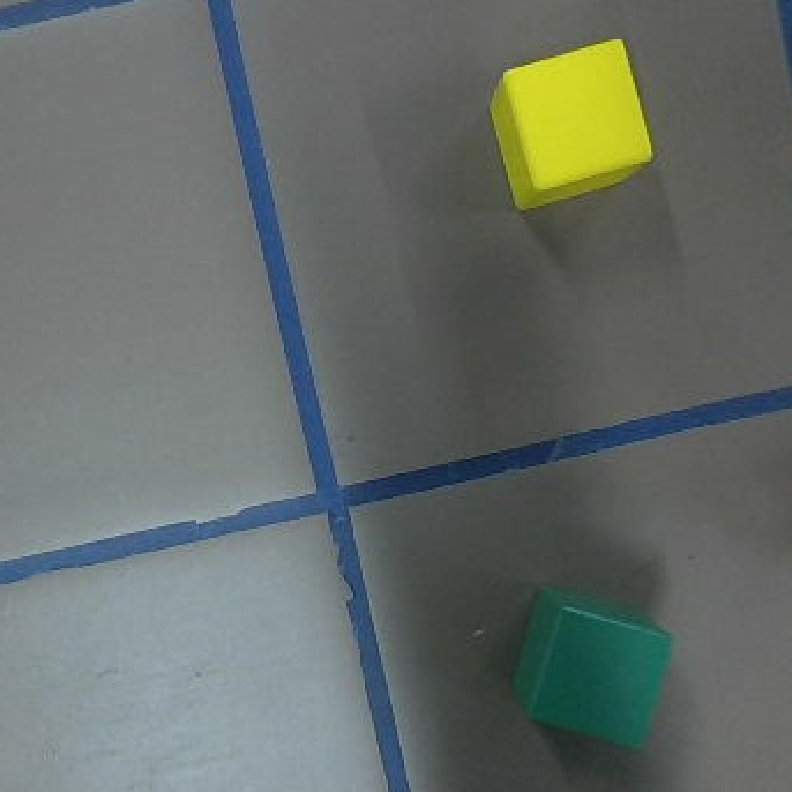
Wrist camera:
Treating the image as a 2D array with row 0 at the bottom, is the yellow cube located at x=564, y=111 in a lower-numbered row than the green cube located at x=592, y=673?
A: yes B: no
B
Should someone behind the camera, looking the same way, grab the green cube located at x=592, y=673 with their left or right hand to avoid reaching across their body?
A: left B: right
B
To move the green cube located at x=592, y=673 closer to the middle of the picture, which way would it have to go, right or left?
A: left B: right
A
